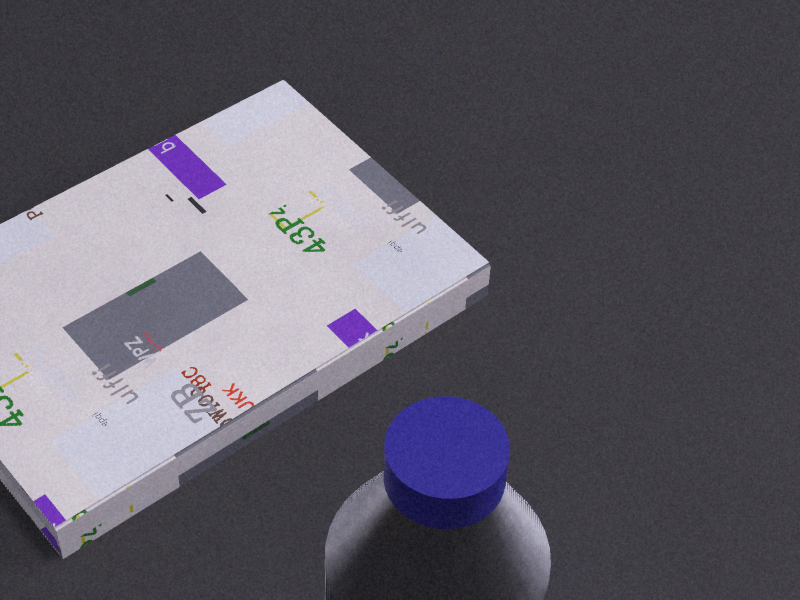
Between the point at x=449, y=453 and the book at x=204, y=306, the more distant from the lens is the book at x=204, y=306.
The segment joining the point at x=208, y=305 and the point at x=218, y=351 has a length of 2 centimeters.
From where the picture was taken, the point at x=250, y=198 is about 64 centimeters away.
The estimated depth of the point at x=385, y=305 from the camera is 61 centimeters.
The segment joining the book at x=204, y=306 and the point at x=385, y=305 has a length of 7 centimeters.
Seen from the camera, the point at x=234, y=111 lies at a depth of 67 centimeters.
